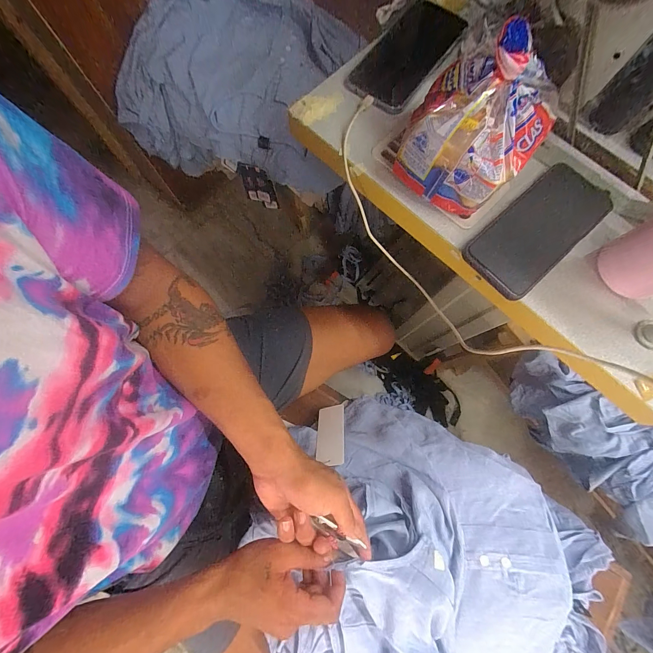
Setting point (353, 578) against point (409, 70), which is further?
point (409, 70)

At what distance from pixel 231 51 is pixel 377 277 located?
26.87 inches

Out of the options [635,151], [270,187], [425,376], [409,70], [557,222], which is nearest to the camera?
[557,222]

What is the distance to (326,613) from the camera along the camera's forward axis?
12.28 inches

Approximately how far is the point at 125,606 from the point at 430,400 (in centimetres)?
89.4

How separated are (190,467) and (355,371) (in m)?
0.739

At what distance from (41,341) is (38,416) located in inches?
1.62

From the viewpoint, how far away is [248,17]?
0.590 meters

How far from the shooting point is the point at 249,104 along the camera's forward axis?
0.608 meters

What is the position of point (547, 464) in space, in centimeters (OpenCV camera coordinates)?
(68.5, 42.7, 95.7)

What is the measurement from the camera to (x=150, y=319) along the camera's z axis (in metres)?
0.311

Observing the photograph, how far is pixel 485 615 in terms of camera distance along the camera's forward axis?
0.391 meters

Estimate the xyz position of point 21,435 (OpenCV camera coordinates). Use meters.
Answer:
(-0.159, 0.057, 0.162)

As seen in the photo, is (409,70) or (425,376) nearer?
(409,70)

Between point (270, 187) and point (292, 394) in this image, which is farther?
point (270, 187)

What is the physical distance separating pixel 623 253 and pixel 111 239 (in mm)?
459

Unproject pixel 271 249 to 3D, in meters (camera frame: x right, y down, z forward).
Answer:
(-0.201, -0.282, 1.127)

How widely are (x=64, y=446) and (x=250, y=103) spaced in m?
0.662

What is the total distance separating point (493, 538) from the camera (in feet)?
1.383

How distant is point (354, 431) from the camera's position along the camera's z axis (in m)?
0.510

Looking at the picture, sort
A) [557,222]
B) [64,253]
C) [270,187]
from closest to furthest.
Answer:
1. [64,253]
2. [557,222]
3. [270,187]

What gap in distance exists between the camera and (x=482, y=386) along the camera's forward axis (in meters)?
0.993

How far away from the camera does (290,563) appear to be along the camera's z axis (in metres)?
0.334
